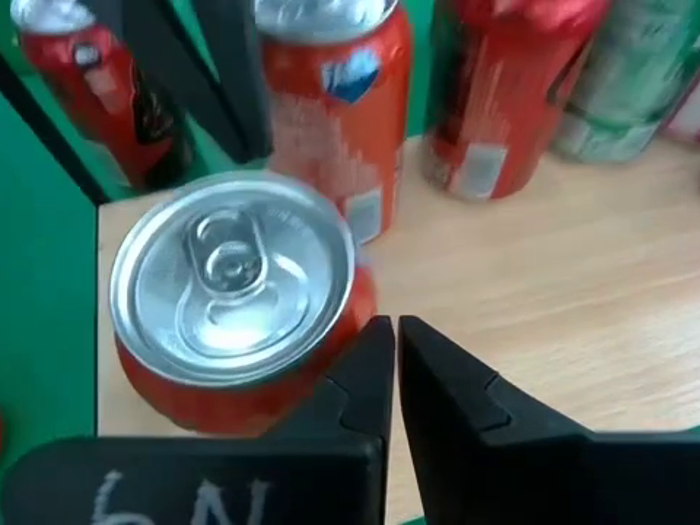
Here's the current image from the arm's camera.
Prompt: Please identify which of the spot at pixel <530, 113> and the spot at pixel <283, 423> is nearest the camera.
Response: The spot at pixel <283, 423>

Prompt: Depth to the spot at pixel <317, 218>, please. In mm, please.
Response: 117 mm

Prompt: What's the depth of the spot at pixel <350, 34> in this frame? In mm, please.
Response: 149 mm

